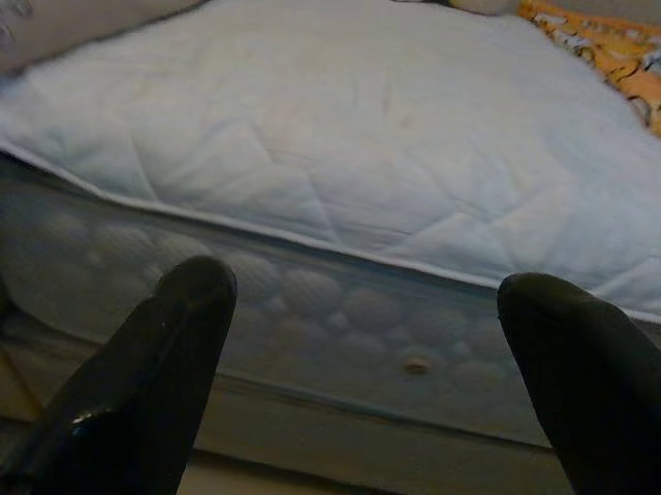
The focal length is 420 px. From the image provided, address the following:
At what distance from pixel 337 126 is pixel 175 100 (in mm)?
185

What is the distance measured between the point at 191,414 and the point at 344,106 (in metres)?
0.503

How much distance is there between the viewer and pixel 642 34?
1.273 meters

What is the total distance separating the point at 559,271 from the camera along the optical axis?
41.4 centimetres

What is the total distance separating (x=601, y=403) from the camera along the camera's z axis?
66 millimetres

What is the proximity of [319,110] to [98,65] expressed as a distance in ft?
0.894

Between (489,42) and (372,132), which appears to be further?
(489,42)

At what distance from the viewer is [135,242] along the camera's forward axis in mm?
455

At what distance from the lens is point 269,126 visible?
0.468m

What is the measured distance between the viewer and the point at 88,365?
6.2cm

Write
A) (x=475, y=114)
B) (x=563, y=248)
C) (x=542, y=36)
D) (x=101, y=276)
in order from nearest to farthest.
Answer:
(x=563, y=248), (x=101, y=276), (x=475, y=114), (x=542, y=36)

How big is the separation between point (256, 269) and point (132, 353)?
15.46 inches

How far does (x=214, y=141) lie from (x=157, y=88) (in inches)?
4.69

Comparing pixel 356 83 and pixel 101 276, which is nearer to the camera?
pixel 101 276

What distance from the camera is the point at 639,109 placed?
70.6cm

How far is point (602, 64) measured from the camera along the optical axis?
89.0 cm

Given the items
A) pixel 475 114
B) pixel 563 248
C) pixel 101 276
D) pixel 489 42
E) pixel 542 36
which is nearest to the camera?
pixel 563 248

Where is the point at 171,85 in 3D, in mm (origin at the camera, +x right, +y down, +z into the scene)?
(-193, -195, 500)

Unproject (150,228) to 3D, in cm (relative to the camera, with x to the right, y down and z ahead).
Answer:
(-19.3, -2.2, 44.4)

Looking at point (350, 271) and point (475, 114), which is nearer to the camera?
point (350, 271)

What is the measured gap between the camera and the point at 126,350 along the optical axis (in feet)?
0.210

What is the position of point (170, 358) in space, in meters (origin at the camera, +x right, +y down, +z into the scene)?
(-0.026, 0.017, 0.066)

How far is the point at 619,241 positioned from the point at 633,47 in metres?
0.820
